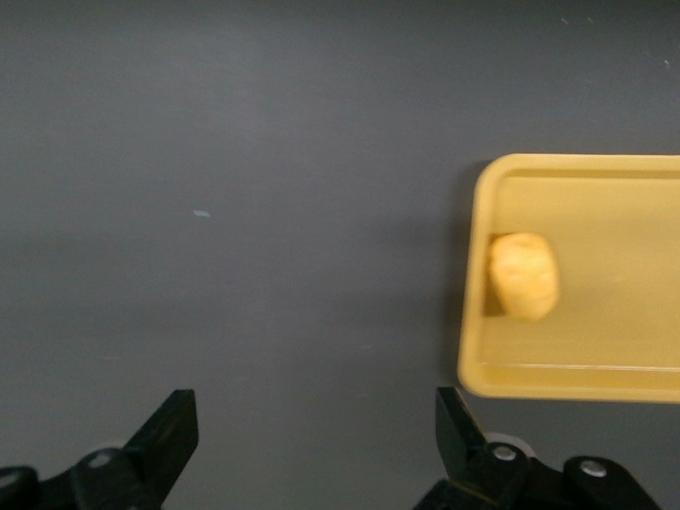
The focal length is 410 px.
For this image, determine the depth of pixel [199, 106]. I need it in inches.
Roughly 16.0 in from the viewpoint.
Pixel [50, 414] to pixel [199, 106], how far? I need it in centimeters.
It comes to 43.1 cm.
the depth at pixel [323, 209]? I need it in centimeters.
About 42.9 cm from the camera.
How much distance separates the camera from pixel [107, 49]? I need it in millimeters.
396 mm or so.
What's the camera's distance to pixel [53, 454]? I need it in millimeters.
Looks like 535 mm.
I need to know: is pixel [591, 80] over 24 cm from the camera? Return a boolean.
True
